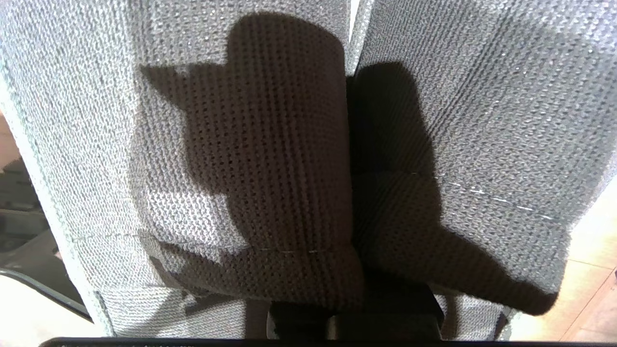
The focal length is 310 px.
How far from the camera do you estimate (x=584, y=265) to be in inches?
20.00

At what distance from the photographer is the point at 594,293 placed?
0.531 meters

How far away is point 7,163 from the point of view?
1.461ft

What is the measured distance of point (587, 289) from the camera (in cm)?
52.7
